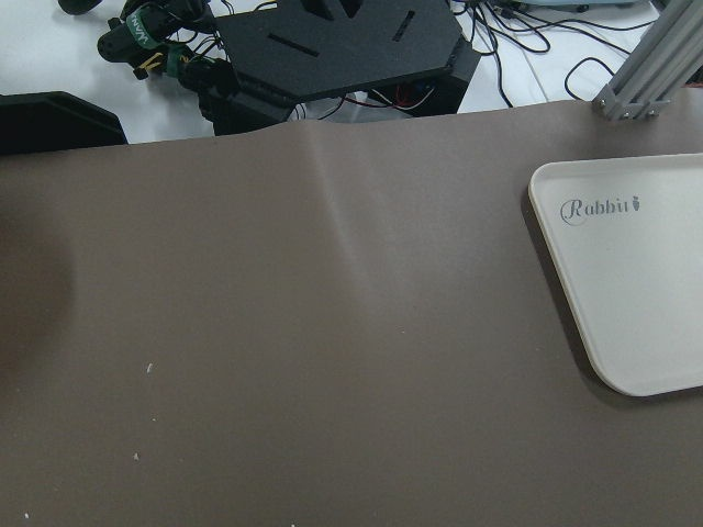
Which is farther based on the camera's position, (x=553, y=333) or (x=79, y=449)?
(x=553, y=333)

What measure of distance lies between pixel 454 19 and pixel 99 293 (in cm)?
44.1

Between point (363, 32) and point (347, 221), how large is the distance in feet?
0.691

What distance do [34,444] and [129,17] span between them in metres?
0.425

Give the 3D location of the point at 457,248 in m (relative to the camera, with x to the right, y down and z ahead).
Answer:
(0.091, -0.015, 0.442)

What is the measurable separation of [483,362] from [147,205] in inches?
11.83

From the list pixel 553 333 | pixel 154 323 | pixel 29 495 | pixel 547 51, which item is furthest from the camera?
pixel 547 51

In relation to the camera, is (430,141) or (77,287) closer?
(77,287)

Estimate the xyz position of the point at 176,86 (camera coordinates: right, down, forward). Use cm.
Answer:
(-21.1, -21.7, 61.5)

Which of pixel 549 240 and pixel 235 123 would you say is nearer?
pixel 549 240

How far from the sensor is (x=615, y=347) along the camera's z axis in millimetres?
418

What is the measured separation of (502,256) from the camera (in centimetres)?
44.5

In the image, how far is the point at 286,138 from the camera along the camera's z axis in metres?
0.468

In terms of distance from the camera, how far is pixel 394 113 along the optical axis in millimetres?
625

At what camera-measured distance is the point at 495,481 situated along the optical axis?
14.28 inches

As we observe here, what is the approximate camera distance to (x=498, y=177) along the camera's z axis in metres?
0.481

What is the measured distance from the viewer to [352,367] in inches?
15.16

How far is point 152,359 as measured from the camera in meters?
0.369

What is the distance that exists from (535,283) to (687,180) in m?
0.215

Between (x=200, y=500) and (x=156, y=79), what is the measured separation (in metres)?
0.490

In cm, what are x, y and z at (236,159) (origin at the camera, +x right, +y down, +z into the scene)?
(-10.2, -9.5, 45.2)

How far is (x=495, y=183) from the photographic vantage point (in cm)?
47.8

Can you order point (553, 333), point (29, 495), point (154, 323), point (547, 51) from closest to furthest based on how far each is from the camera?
point (29, 495), point (154, 323), point (553, 333), point (547, 51)
